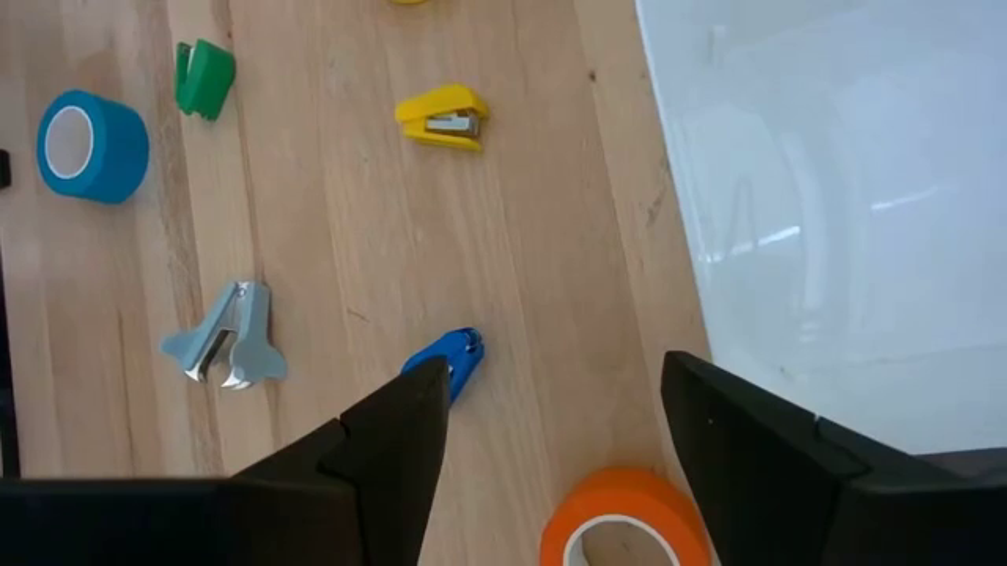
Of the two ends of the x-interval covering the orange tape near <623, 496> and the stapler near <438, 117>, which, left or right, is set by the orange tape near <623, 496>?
Right
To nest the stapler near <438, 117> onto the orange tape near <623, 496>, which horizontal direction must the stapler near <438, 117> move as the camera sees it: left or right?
Right
